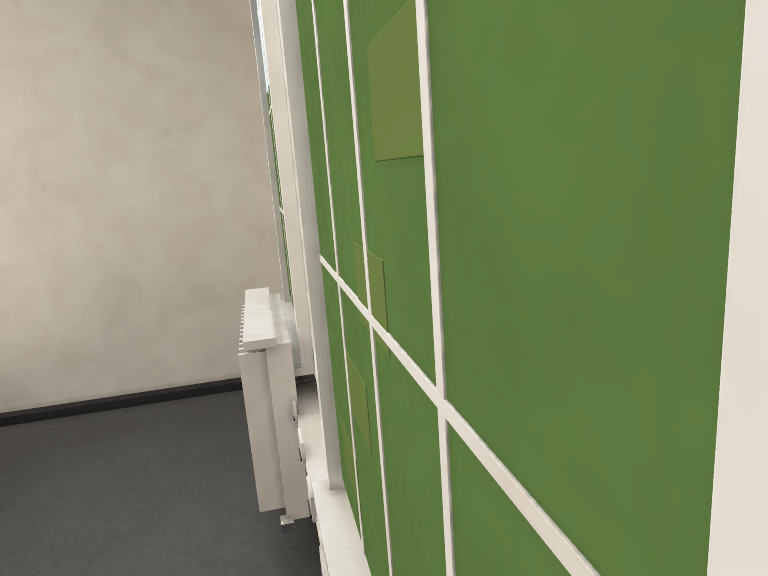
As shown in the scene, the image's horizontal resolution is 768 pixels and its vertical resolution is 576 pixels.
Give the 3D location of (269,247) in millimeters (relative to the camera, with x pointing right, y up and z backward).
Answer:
(-1030, 364, -4894)

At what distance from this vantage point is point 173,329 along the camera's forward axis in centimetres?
484.1

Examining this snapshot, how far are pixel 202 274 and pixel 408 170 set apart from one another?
454.1cm

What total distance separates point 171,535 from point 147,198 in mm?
2768

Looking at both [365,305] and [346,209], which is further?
[346,209]

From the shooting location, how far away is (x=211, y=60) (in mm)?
4487

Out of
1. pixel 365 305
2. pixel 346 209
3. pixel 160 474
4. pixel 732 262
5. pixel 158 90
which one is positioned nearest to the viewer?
pixel 732 262

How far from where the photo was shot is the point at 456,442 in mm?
518

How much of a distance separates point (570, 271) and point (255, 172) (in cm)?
472.0

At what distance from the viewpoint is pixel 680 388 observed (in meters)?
0.221

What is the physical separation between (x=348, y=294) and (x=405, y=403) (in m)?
0.394

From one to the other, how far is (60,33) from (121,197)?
129.6 cm

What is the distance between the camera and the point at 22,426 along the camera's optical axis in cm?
453.5

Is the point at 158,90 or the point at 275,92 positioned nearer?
the point at 275,92

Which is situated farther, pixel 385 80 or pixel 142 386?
pixel 142 386

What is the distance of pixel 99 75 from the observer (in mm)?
4322

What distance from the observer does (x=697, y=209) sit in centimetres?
20.2

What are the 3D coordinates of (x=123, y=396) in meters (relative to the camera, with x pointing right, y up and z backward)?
(-2.303, -0.959, -4.808)

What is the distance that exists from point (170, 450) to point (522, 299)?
4.123 m

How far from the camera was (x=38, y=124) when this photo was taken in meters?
4.291

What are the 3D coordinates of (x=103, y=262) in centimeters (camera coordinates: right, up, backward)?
(-237.2, 21.6, -459.9)

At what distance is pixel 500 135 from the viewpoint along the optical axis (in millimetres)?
352

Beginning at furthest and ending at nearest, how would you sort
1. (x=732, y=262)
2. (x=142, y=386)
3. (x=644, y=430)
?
(x=142, y=386) → (x=644, y=430) → (x=732, y=262)
